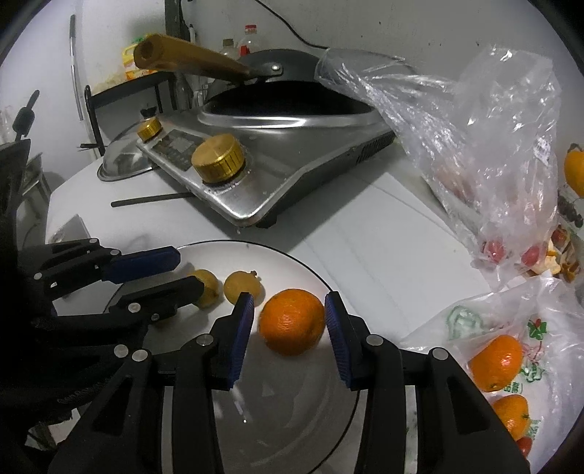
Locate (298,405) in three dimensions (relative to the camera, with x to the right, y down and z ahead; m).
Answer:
(0.006, 0.098, 0.105)

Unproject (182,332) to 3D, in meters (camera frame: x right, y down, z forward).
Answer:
(-0.076, 0.067, 0.138)

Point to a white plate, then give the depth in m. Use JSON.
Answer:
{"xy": [292, 401], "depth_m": 0.108}

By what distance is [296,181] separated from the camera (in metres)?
0.152

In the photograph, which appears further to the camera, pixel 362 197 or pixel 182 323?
pixel 362 197

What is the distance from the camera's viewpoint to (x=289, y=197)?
0.705 feet

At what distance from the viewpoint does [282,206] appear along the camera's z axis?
220 millimetres

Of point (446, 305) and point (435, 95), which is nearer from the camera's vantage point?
point (446, 305)

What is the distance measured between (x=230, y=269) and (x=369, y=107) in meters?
0.265

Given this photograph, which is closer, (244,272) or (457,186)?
(244,272)

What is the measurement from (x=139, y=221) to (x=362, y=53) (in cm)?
43.2

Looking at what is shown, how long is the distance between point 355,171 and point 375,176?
3.0cm

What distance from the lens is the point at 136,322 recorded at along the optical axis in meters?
0.081

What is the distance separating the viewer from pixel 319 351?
12.4 cm

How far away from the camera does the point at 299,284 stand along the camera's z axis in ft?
0.482

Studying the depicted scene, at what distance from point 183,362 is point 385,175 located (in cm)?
33.3

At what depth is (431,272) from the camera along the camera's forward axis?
182 mm

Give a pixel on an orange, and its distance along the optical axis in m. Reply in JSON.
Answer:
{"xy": [292, 321], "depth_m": 0.112}

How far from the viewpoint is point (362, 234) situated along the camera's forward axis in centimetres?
21.9
